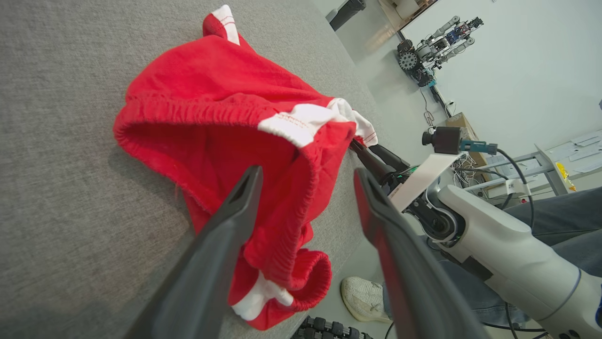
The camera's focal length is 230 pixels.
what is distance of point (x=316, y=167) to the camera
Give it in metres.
0.101 metres
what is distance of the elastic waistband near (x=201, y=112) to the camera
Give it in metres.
0.100 metres
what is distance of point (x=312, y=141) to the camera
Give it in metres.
0.103 metres
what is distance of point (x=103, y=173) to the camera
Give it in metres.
0.119 metres
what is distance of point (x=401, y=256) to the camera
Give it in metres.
0.065 metres
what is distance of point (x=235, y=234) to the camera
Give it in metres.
0.075 metres
